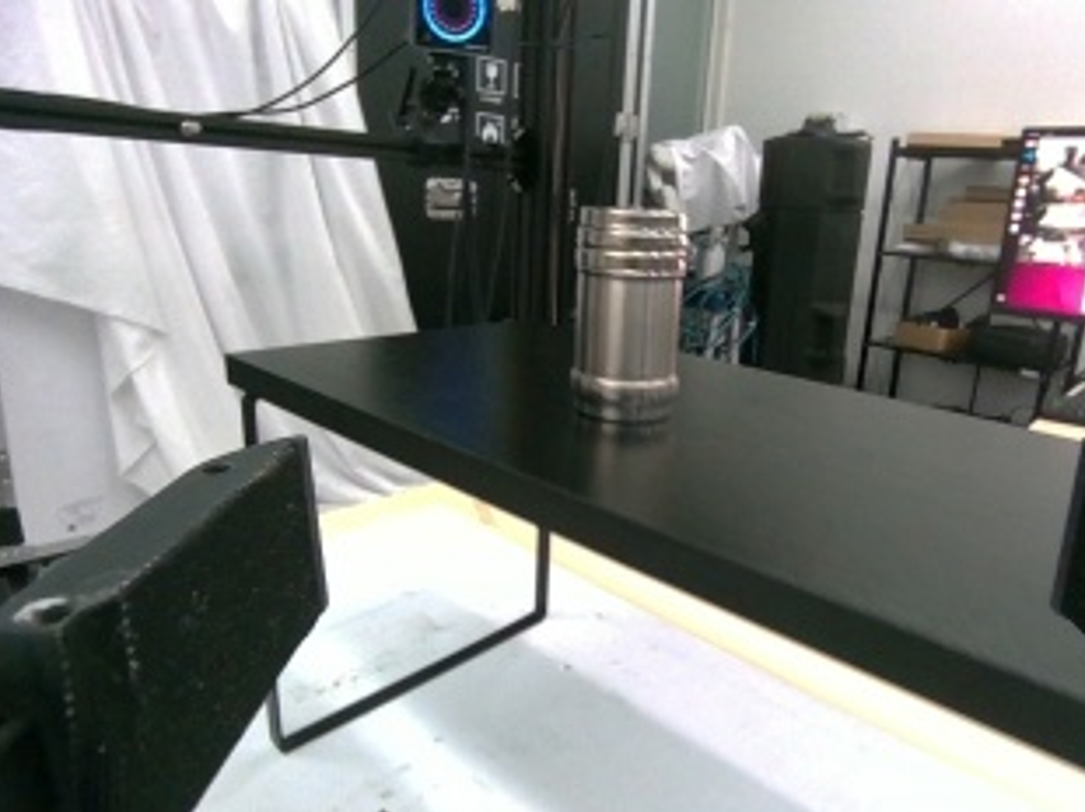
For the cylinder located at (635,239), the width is 38 millimetres.
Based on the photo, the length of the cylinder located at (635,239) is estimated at 77 millimetres.
